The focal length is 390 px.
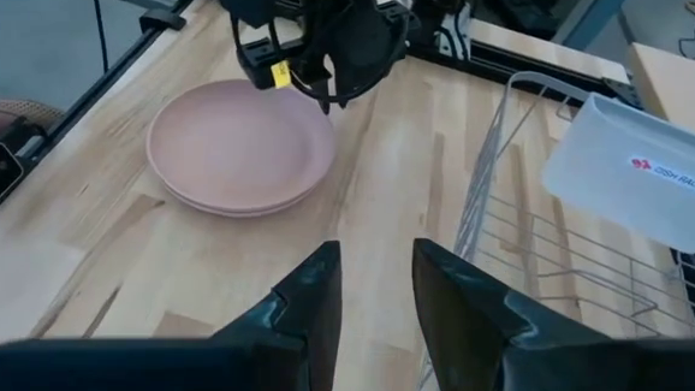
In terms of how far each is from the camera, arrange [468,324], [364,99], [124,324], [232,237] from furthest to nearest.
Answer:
[364,99]
[232,237]
[124,324]
[468,324]

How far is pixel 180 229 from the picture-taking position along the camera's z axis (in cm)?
37.4

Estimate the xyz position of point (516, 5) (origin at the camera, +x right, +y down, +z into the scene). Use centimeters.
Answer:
(98.2, -110.5, 228.4)

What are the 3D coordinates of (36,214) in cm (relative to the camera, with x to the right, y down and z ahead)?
(-28.9, 1.8, 35.0)

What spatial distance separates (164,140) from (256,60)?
0.524 ft

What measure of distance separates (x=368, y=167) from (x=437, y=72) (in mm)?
255

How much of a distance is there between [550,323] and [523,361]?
1.3 cm

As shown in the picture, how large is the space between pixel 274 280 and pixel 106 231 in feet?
0.538

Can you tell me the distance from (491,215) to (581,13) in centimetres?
217.5

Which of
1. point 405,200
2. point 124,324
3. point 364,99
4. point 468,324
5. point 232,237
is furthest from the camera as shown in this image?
point 364,99

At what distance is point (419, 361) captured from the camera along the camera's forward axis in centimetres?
34.8

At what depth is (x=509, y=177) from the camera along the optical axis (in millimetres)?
516

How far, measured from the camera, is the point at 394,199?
0.456 meters

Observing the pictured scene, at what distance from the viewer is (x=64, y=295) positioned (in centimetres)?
31.6

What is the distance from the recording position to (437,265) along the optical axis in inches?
3.58

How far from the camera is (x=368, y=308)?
368 mm

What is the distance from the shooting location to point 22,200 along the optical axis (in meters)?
0.355

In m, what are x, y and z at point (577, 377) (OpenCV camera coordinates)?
(0.027, 0.021, 0.045)

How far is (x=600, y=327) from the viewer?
1.333ft

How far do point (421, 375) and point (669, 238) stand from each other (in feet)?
0.993

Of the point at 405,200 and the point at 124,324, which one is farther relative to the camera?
the point at 405,200

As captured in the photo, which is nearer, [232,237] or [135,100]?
[232,237]

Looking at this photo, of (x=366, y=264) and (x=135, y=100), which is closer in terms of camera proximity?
(x=366, y=264)
